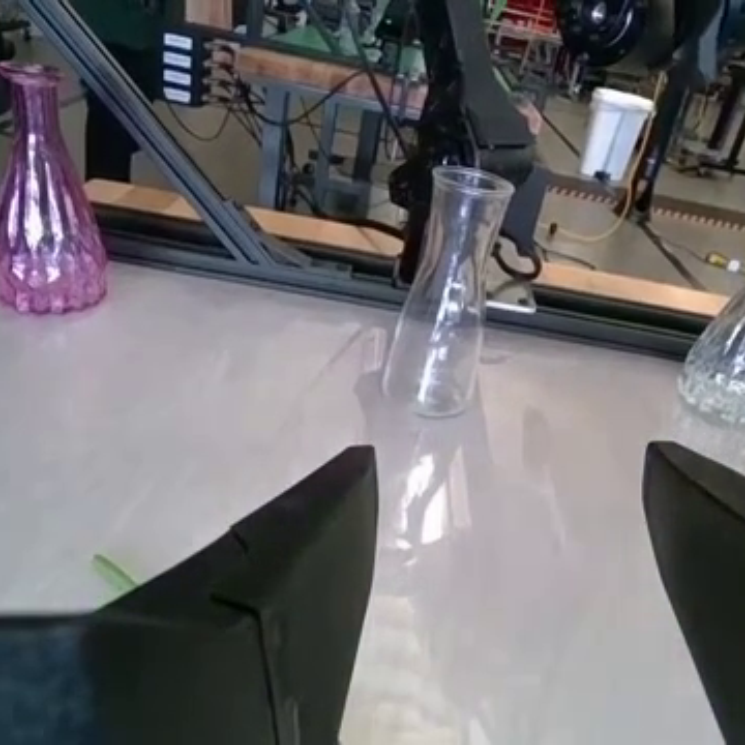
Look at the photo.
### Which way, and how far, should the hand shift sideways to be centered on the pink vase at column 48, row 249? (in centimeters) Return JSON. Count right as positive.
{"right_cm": -25.7}

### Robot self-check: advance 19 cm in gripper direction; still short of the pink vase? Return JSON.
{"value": true}

